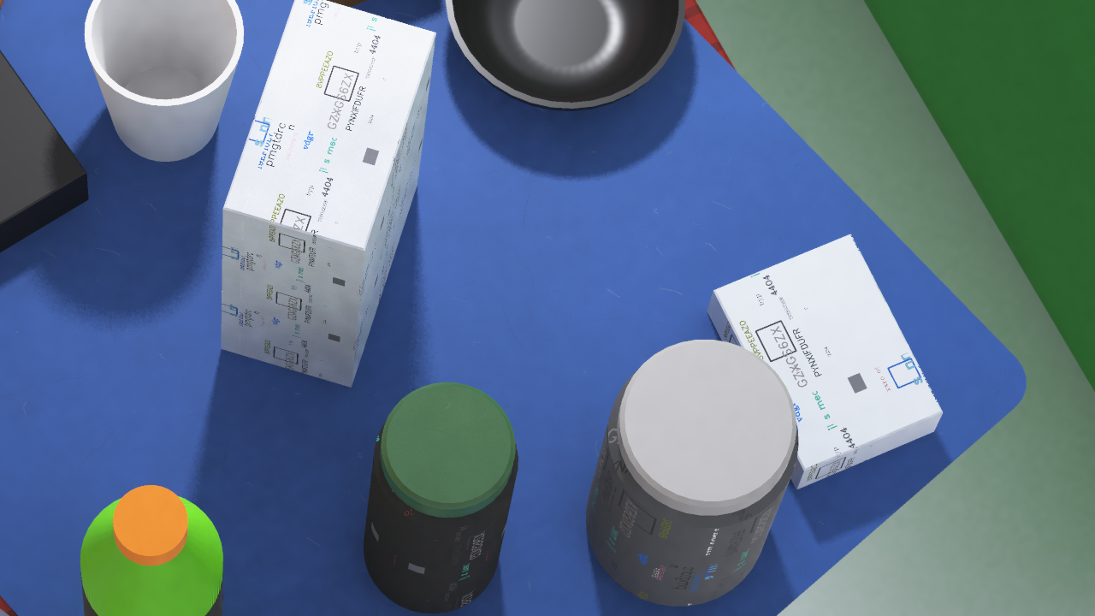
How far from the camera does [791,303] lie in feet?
6.373

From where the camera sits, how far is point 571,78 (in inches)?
78.72

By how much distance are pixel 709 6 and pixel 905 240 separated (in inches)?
7.78

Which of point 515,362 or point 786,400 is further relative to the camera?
point 515,362

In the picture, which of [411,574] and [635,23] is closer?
[411,574]

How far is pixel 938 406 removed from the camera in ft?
6.333

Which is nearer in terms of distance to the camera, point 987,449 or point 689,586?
point 689,586

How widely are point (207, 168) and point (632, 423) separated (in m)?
0.282

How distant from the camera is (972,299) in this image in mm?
2688

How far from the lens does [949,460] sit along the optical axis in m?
1.951

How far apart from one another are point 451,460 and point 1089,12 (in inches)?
29.96

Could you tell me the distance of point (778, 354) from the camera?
6.343 feet

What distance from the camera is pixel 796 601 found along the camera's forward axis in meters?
2.609

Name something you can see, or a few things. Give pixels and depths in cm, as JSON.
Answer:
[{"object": "jar", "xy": [440, 497], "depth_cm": 177.1}]

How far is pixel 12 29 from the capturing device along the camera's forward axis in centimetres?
199.2

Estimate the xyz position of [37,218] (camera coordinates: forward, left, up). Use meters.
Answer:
(1.944, 0.229, 0.040)

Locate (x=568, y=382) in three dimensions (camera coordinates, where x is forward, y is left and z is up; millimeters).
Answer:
(1951, -9, -34)

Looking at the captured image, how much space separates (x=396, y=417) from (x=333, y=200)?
9.4cm
